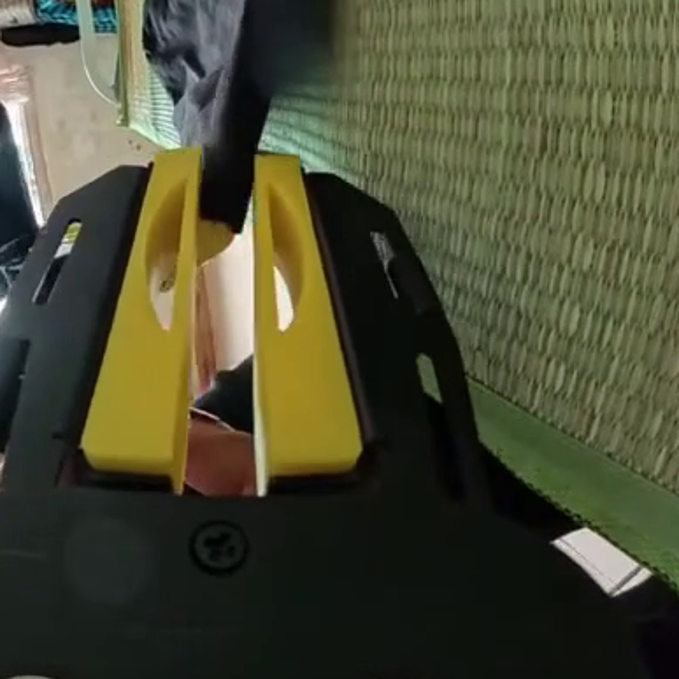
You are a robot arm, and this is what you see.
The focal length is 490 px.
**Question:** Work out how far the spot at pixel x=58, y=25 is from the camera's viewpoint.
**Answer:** 213.8 centimetres.

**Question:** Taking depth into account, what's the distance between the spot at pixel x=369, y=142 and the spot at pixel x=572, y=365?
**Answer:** 10.8 centimetres.

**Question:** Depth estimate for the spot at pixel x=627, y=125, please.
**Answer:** 9.6 centimetres.

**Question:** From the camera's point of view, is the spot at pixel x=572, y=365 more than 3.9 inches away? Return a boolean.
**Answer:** True

